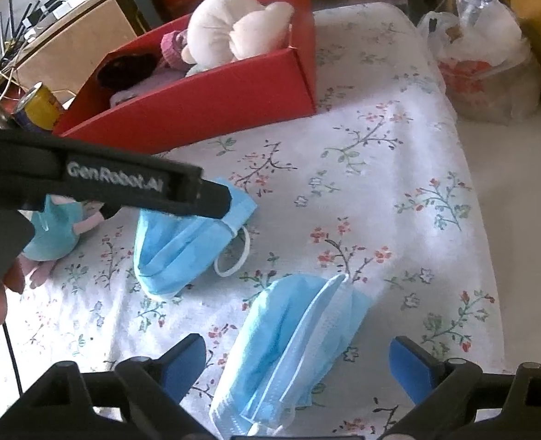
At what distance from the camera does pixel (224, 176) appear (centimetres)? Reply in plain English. Seen from the camera, pixel (224, 176) lies at a depth of 28.3 cm.
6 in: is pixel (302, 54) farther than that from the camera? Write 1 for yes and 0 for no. 1
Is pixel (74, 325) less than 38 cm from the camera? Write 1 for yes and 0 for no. 1
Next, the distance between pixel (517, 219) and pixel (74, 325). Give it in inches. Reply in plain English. From pixel (517, 219) to pixel (74, 325) it is 23.4 in.
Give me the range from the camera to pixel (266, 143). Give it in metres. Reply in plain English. From the viewpoint of this photo, pixel (266, 143) is 0.286 m away.
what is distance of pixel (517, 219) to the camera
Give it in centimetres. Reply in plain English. The depth of pixel (517, 219) is 43.7 cm.
